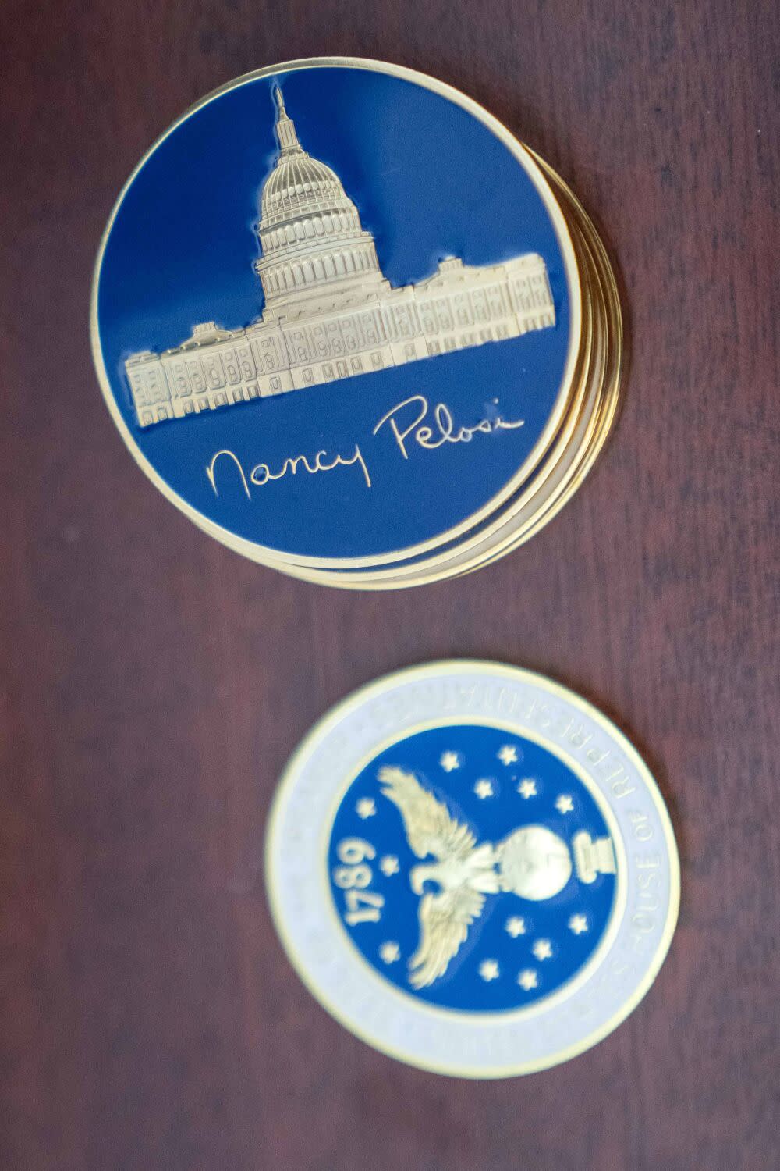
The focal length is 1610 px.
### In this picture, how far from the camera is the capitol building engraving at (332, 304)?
approximately 143mm

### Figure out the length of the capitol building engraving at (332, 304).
approximately 38mm

